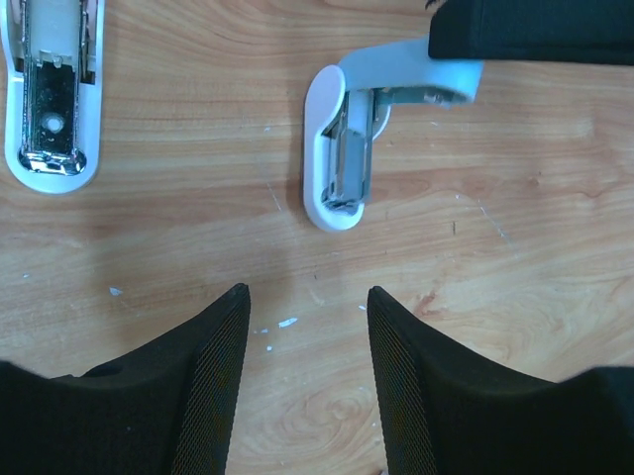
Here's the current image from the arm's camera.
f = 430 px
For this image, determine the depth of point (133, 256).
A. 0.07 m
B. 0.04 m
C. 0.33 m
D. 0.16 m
D
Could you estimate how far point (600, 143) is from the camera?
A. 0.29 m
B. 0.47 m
A
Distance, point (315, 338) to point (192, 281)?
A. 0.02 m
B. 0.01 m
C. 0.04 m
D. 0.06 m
D
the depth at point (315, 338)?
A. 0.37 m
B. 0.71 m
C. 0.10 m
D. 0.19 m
D
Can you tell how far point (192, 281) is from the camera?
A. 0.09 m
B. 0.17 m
B
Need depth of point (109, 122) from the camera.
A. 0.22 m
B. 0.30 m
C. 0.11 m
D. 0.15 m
D
